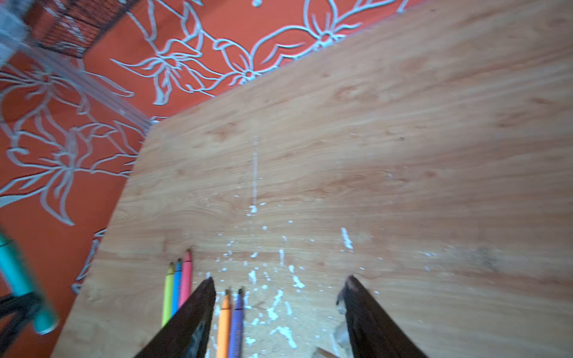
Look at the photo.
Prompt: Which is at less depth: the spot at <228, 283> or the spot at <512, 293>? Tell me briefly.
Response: The spot at <512, 293>.

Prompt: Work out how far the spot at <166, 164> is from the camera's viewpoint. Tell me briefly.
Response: Its depth is about 61.6 centimeters.

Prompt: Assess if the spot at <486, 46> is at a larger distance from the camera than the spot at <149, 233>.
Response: Nope.

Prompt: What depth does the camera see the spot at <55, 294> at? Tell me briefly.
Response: Looks like 54.8 centimeters.

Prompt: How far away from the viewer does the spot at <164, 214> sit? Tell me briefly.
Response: That's 50.9 centimeters.

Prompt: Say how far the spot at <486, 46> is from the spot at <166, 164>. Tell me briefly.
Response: Estimated: 74.4 centimeters.

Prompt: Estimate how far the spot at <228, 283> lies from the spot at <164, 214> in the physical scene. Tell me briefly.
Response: 27.6 centimeters or so.

